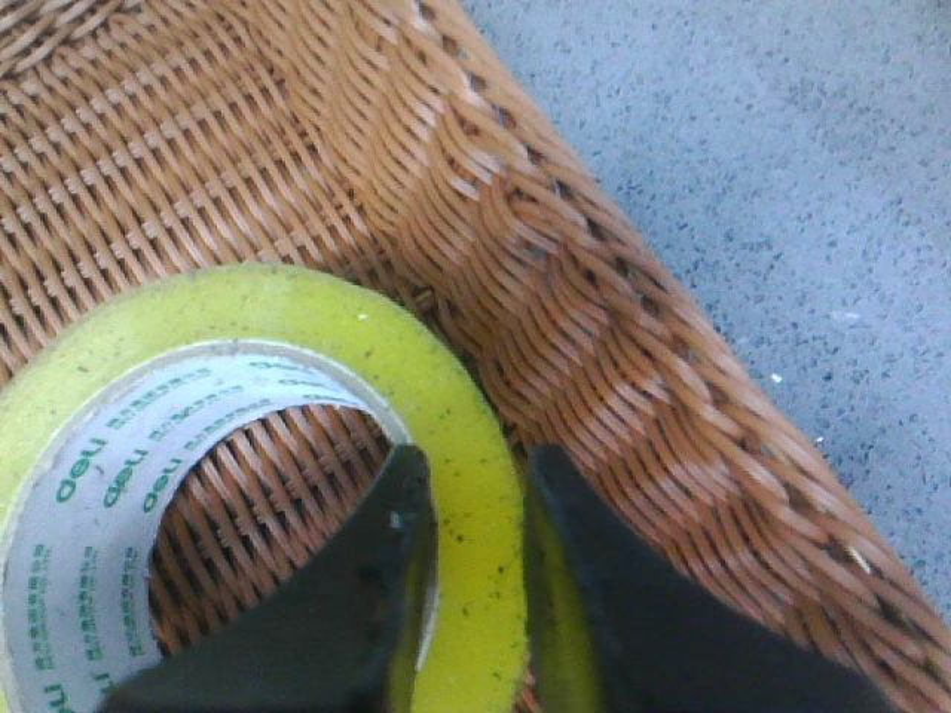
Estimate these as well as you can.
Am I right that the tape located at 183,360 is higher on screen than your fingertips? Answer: Yes
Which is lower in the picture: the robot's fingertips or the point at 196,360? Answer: The robot's fingertips
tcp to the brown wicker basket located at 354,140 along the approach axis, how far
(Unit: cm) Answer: About 11.2 cm
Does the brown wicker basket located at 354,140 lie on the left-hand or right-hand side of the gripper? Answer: Left
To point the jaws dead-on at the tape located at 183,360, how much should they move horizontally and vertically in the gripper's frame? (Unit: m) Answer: Left 0.049 m, up 0.023 m
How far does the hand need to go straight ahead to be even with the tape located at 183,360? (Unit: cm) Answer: About 1.7 cm
